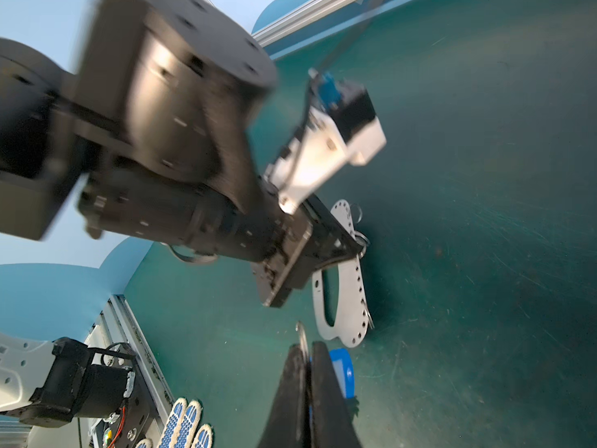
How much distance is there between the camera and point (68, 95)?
4.46 inches

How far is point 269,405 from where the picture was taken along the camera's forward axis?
303 mm

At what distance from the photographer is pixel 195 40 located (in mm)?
100

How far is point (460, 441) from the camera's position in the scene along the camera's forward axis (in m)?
0.198

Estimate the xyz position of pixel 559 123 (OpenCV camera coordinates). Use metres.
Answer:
(0.237, -0.086, 0.236)

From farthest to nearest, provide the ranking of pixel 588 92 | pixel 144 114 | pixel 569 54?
1. pixel 569 54
2. pixel 588 92
3. pixel 144 114

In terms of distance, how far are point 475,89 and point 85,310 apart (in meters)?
0.886

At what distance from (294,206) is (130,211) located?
92 millimetres

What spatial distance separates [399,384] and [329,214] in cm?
14.8

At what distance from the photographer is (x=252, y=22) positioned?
0.703m

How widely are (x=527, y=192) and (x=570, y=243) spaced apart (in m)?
0.050

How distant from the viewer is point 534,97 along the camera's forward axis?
0.258 m

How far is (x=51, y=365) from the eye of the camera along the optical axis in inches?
14.81

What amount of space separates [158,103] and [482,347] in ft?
0.842

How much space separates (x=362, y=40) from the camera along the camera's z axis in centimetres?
51.6

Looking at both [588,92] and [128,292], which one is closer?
[588,92]

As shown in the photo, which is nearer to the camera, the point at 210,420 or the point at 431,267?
the point at 431,267

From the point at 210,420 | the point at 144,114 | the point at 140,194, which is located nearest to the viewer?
the point at 144,114

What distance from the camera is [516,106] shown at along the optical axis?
0.267 meters

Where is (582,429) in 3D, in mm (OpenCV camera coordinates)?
(165, 111, 166)

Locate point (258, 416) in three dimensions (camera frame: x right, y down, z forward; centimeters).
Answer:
(-4.1, 18.7, 30.6)

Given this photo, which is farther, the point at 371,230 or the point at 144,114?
the point at 371,230

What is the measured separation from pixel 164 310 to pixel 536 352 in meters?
0.531
